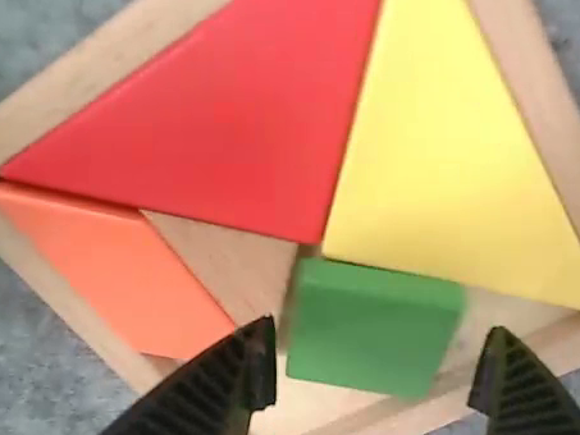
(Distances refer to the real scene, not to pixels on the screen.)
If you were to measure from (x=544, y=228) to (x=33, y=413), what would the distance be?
14.4cm

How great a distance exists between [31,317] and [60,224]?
3.7 cm

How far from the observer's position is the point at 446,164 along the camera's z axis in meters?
0.120

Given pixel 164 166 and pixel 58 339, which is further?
pixel 58 339

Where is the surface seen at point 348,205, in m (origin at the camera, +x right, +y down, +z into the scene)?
(0.013, -0.003, 0.126)

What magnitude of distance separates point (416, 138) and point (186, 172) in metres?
0.049

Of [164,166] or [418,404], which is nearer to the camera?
[164,166]

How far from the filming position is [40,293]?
0.450ft

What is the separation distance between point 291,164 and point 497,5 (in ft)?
0.162

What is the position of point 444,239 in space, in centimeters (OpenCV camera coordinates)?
(3.4, 0.5, 12.7)

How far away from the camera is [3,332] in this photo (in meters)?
0.154

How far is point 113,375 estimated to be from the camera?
0.159 metres

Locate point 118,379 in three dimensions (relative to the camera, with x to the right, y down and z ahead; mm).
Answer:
(-47, 44, 159)

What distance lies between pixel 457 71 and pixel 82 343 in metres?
0.115

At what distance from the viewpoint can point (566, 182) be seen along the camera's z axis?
120mm

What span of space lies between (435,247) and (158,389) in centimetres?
6.6

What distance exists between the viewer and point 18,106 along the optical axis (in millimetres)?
121

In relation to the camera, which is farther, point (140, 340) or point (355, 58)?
point (140, 340)

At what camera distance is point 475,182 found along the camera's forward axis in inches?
4.77

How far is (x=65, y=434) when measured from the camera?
16.8 cm

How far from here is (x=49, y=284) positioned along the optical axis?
0.136 metres
